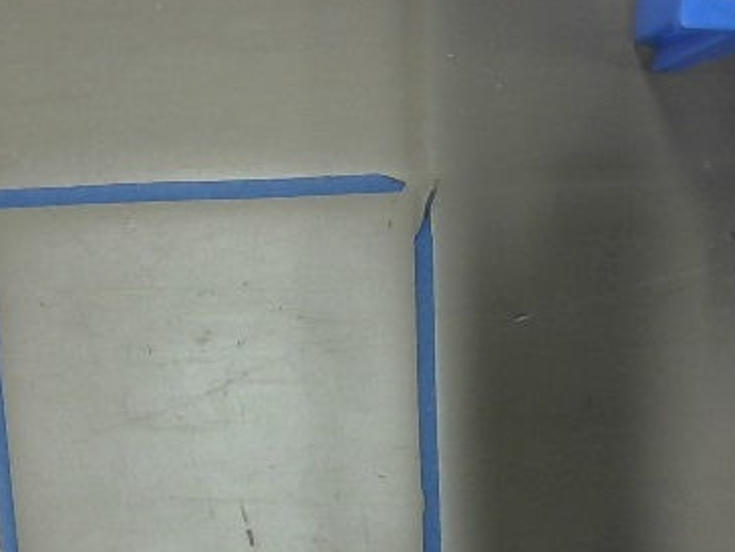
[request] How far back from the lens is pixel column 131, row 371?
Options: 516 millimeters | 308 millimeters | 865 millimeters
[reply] 516 millimeters
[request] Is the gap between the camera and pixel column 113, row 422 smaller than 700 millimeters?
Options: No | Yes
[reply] Yes
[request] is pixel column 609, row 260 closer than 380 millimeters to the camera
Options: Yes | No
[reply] No
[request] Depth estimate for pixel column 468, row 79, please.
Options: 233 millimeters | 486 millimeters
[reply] 486 millimeters
